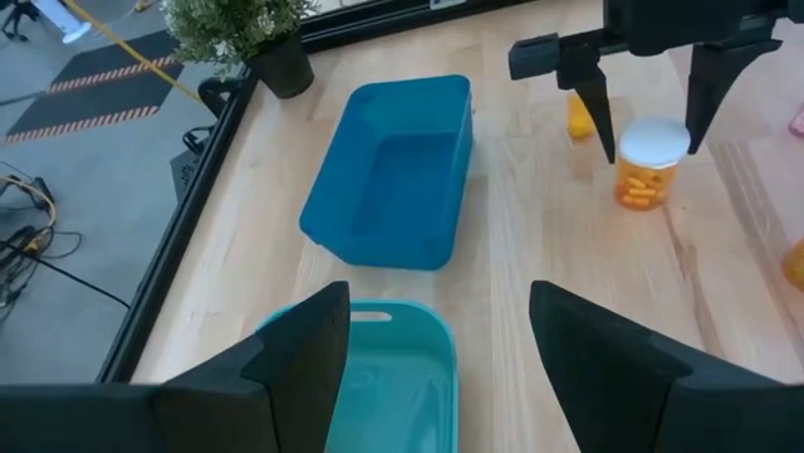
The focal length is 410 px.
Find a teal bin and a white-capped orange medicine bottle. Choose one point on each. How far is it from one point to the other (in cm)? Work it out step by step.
Teal bin: pixel (395, 417), depth ≈ 29.9 cm
White-capped orange medicine bottle: pixel (655, 139), depth ≈ 28.6 cm
Difference across the image ≈ 27.4 cm
Depth difference = 29.9 - 28.6 = 1.3 cm
Distance = sqrt(difference across the image^2 + depth difference^2) = sqrt(27.4^2 + 1.3^2) = 27.4 cm
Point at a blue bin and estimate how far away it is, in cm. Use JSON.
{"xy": [381, 213], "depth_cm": 41.1}
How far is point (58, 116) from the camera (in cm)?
287.8
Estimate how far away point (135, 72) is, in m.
2.902
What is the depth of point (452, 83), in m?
0.391
